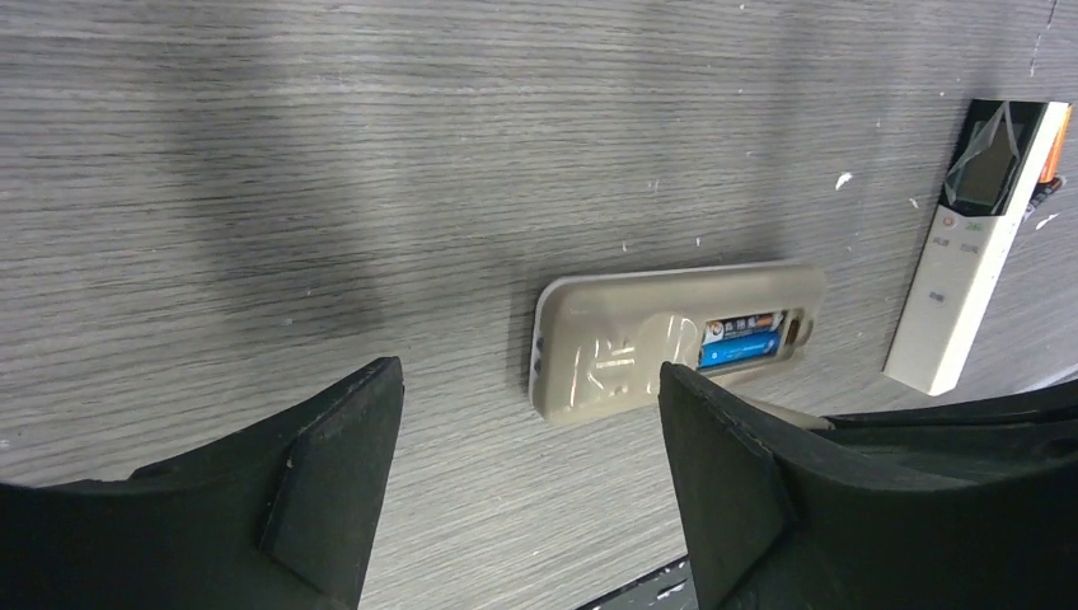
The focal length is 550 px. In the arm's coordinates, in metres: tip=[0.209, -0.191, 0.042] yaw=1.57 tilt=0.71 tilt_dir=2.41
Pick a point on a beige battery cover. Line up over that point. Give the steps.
Beige battery cover: at (623, 323)
Going straight down, the gripper lands at: (481, 335)
Error right in the image ≈ 0.040 m
Error up in the image ≈ 0.004 m
Image right, in the arm's axes = (cos(yaw), sin(yaw)) = (cos(1.57), sin(1.57)) = (0.001, 1.000)
Image up, in the arm's axes = (-sin(yaw), cos(yaw)) = (-1.000, 0.001)
Move = error right × image right + error up × image up = 0.040 × (0.001, 1.000) + 0.004 × (-1.000, 0.001) = (-0.004, 0.040) m
Goal = tip + move = (0.209, -0.191) + (-0.004, 0.040) = (0.205, -0.151) m
Length of the move = √((-0.004)² + 0.040²) = 0.040 m
Lined up before moving (within 0.02 m)? 0.040 ≥ 0.02, so no
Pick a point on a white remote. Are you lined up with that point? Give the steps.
White remote: at (1012, 127)
Going straight down, the gripper lands at: (481, 335)
Error right in the image ≈ 0.255 m
Error up in the image ≈ 0.059 m
Image right, in the arm's axes = (cos(yaw), sin(yaw)) = (cos(1.57), sin(1.57)) = (0.001, 1.000)
Image up, in the arm's axes = (-sin(yaw), cos(yaw)) = (-1.000, 0.001)
Move = error right × image right + error up × image up = 0.255 × (0.001, 1.000) + 0.059 × (-1.000, 0.001) = (-0.059, 0.255) m
Goal = tip + move = (0.209, -0.191) + (-0.059, 0.255) = (0.150, 0.064) m
Length of the move = √((-0.059)² + 0.255²) = 0.262 m
Lined up (within 0.02 m)? 0.262 ≥ 0.02, so no
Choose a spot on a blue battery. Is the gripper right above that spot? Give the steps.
Blue battery: at (754, 346)
Going straight down, the gripper lands at: (481, 335)
Error right in the image ≈ 0.105 m
Error up in the image ≈ -0.020 m
Image right, in the arm's axes = (cos(yaw), sin(yaw)) = (cos(1.57), sin(1.57)) = (0.001, 1.000)
Image up, in the arm's axes = (-sin(yaw), cos(yaw)) = (-1.000, 0.001)
Move = error right × image right + error up × image up = 0.105 × (0.001, 1.000) + (-0.020) × (-1.000, 0.001) = (0.020, 0.105) m
Goal = tip + move = (0.209, -0.191) + (0.020, 0.105) = (0.229, -0.086) m
Length of the move = √(0.020² + 0.105²) = 0.107 m
Lined up (within 0.02 m)? 0.107 ≥ 0.02, so no
